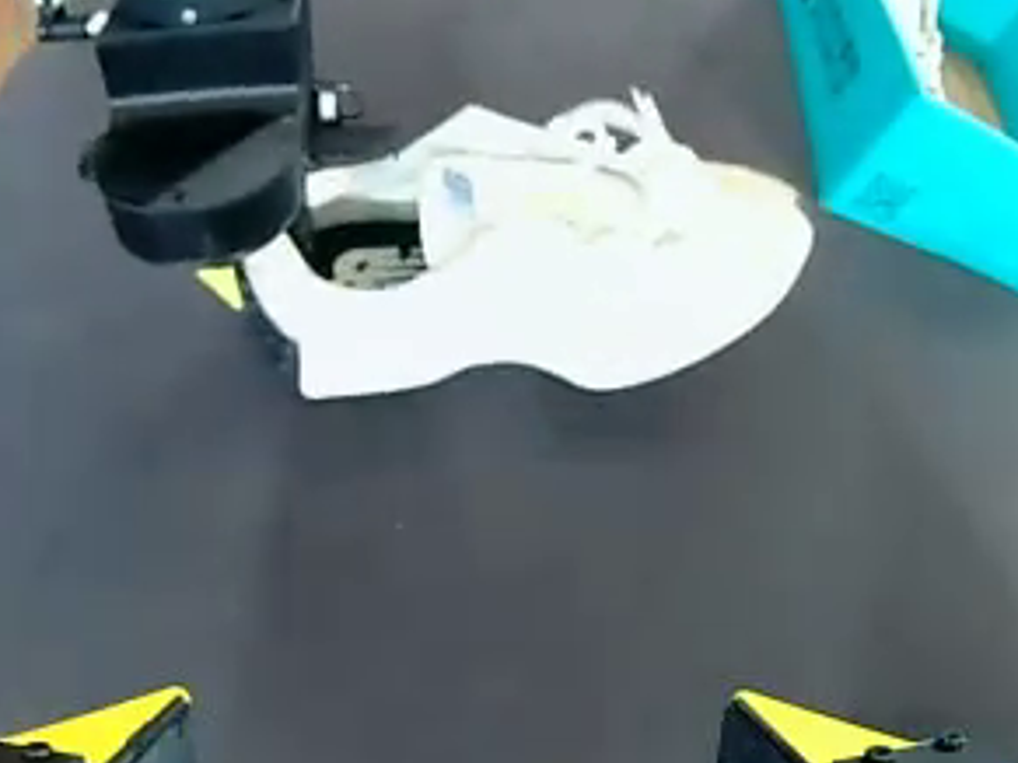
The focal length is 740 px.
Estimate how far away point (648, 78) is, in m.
0.524
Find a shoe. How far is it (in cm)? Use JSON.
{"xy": [589, 260], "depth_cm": 31.5}
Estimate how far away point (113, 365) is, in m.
0.383
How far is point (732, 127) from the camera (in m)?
0.518
